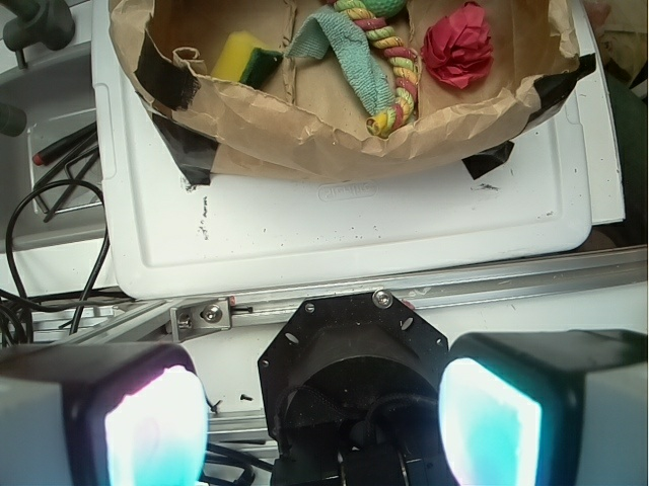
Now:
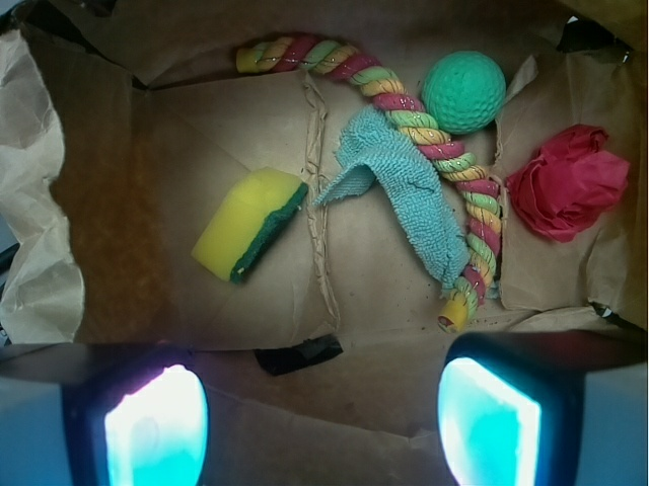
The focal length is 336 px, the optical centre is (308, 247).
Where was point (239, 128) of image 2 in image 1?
[239, 19]
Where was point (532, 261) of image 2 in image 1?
[443, 105]
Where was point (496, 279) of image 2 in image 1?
[414, 115]
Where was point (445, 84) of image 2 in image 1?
out of view
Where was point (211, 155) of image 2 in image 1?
[219, 37]
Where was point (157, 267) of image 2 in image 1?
hidden
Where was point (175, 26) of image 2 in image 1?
out of view
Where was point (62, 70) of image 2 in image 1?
out of view
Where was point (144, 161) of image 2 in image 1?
[176, 40]
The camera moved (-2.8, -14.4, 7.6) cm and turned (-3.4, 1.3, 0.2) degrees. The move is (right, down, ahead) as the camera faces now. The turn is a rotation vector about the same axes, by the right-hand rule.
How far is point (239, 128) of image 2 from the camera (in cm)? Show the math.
Same point in image 1: (239, 19)
Lens distortion: too large to triangulate
Estimated depth: about 18.8 cm
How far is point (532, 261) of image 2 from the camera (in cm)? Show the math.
Same point in image 1: (443, 105)
Lens distortion: too large to triangulate
Estimated depth: about 19.4 cm
